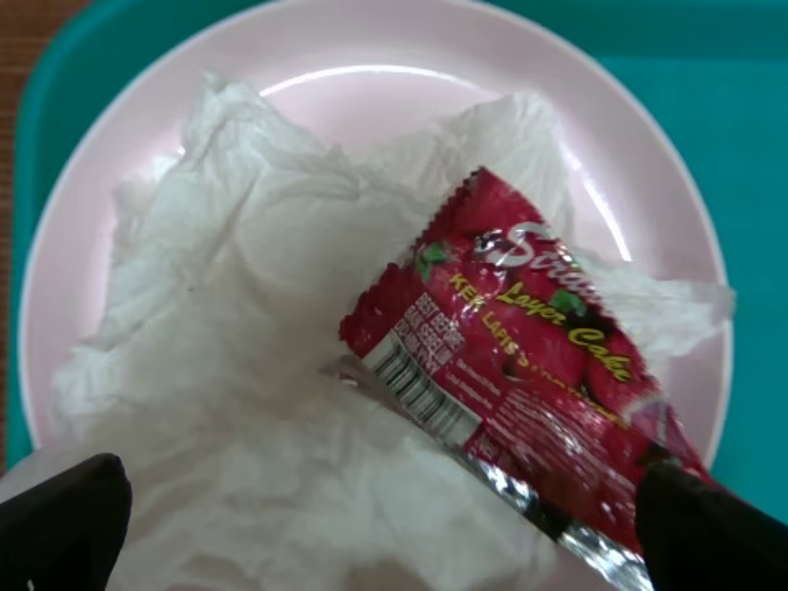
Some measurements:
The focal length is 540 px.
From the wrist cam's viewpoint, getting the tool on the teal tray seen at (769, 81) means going up.
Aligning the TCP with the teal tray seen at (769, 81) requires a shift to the right.
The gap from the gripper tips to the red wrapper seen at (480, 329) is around 4.7 cm.
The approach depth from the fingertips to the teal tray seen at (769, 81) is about 10.1 cm.
